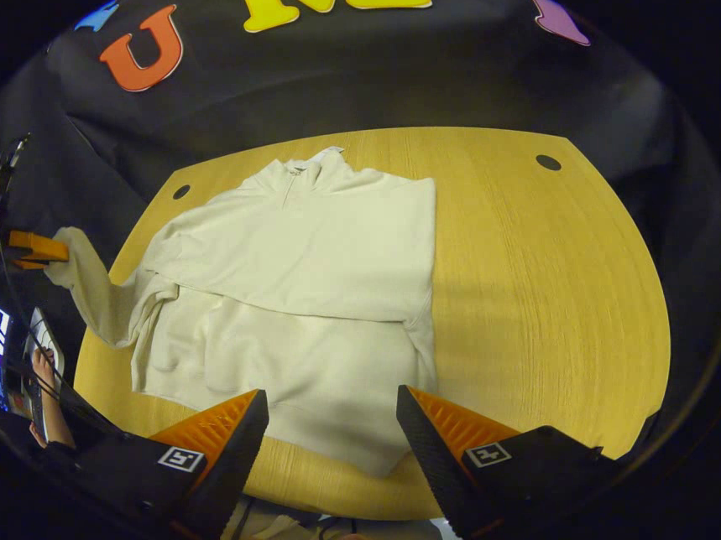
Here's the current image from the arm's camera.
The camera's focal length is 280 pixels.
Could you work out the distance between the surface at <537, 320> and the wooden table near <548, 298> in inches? 1.5
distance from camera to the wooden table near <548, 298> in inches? 10.6
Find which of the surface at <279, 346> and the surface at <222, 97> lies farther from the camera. surface at <222, 97>
